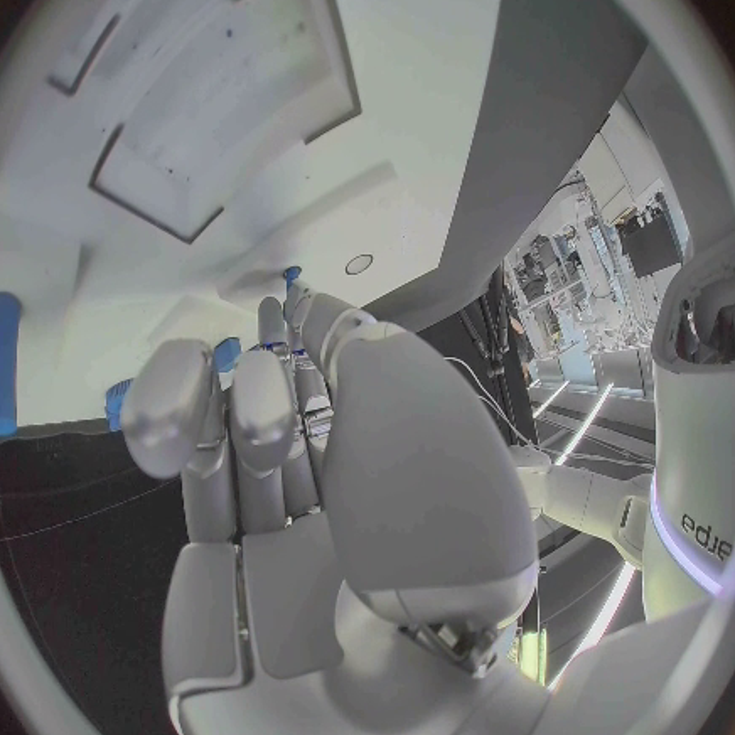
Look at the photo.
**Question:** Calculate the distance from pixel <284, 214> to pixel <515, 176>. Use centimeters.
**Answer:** Around 17.5 centimeters, point to point.

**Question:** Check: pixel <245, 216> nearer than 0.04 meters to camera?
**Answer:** no

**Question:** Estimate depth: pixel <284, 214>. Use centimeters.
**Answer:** Pixel <284, 214> sits about 9.2 centimeters away.

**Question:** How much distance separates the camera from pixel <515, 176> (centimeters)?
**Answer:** 13.6 centimeters or so.

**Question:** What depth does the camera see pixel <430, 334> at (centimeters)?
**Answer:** Maybe 67.3 centimeters.

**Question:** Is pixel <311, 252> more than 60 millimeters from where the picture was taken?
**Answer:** yes

